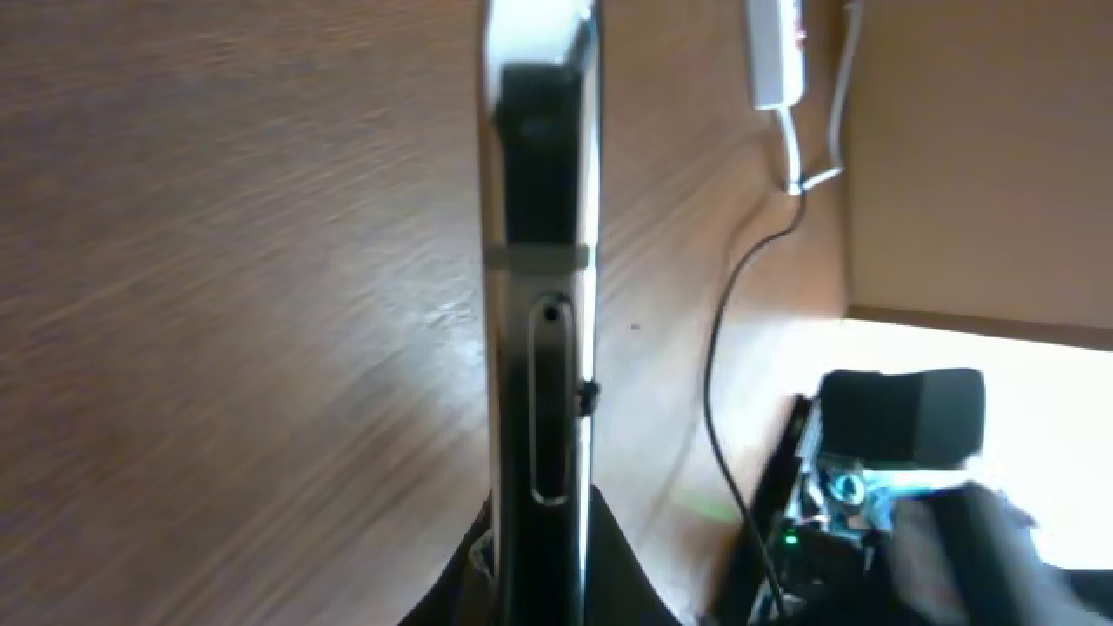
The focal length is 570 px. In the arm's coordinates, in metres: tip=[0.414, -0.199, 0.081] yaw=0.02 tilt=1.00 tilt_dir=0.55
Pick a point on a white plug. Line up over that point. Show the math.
White plug: pixel (783, 35)
Where the gripper would land: (274, 433)
Gap right in the picture ≈ 0.359 m
Gap up in the picture ≈ 0.239 m
Picture right, in the arm's axes = (cos(yaw), sin(yaw)) = (cos(0.02), sin(0.02)) = (1.000, 0.020)
Picture up, in the arm's axes = (-sin(yaw), cos(yaw)) = (-0.020, 1.000)
Move = gap right × picture right + gap up × picture up = 0.359 × (1.000, 0.020) + 0.239 × (-0.020, 1.000) = (0.354, 0.246) m
Goal = tip + move = (0.414, -0.199) + (0.354, 0.246) = (0.768, 0.047) m
Distance to move = √(0.354² + 0.246²) = 0.431 m
Already lined up (within 0.02 m)? 0.431 ≥ 0.02, so no
